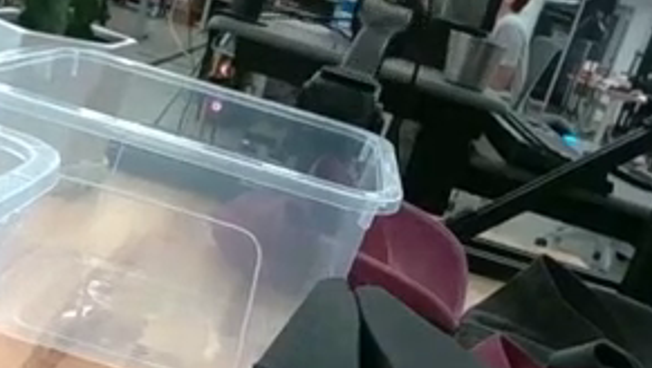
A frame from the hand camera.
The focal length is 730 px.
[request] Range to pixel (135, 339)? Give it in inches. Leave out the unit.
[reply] 17.2
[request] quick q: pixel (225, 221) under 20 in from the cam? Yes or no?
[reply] Yes
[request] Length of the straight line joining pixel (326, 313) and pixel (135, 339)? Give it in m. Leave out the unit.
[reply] 0.371
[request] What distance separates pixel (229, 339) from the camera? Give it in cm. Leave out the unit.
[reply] 42.9
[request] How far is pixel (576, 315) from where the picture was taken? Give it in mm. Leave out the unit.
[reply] 657
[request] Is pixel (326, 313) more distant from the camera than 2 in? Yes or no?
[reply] Yes
